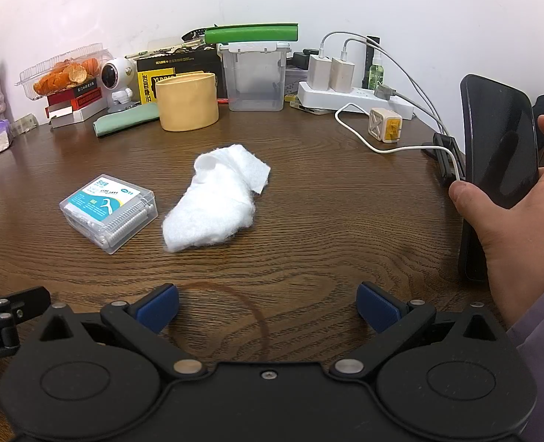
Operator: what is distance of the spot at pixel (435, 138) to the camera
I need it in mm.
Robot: 301 mm
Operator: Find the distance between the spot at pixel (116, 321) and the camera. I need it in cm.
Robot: 7 cm
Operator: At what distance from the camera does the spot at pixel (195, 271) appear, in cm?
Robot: 17 cm
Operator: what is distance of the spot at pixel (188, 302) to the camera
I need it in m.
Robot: 0.15 m
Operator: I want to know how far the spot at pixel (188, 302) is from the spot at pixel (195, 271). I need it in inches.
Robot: 1 in
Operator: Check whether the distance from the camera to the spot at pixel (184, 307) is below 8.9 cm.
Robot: no
